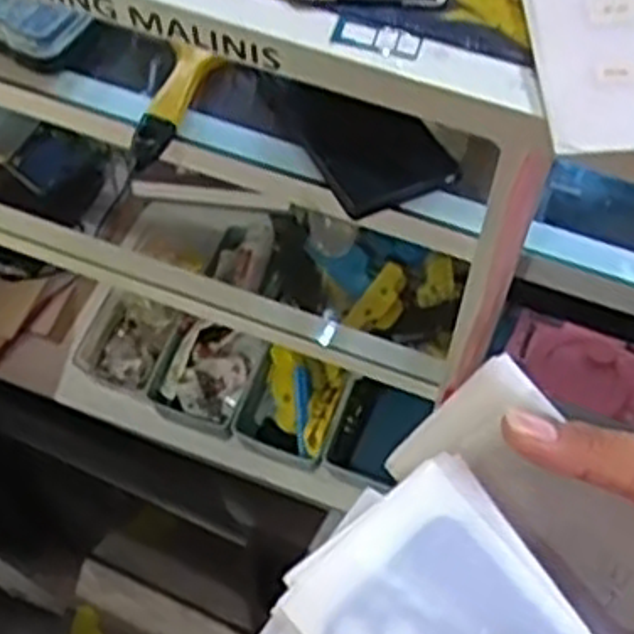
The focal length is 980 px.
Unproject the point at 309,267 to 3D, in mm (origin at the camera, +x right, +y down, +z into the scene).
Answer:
(-8, -55, 1078)

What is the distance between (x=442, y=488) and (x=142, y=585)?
3.327 feet

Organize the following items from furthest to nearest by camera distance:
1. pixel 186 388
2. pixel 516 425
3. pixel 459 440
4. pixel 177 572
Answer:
pixel 177 572 > pixel 186 388 > pixel 459 440 > pixel 516 425

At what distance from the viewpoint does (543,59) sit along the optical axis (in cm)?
39.5

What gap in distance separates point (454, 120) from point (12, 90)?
348mm

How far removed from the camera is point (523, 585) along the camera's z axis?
37.9 cm

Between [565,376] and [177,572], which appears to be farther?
[177,572]

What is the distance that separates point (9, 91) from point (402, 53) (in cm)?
34.0

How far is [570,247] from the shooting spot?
0.588 metres

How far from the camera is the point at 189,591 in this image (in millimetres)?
1319

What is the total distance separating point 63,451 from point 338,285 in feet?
1.098

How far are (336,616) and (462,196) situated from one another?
314mm

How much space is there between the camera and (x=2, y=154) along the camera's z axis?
2.897 feet

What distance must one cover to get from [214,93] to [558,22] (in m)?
0.274

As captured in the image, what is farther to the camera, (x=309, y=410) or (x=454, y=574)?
(x=309, y=410)

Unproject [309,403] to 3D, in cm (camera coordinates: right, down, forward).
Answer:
(-0.8, 9.3, 107.1)

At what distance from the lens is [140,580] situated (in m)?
1.320

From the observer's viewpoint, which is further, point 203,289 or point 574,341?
point 574,341

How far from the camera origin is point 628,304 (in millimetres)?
592

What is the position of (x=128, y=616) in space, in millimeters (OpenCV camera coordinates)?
(-243, 386, 1306)

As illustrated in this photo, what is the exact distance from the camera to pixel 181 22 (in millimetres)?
429

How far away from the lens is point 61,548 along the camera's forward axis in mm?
1314

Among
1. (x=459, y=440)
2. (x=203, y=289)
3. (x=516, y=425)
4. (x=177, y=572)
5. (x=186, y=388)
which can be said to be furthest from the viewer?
(x=177, y=572)
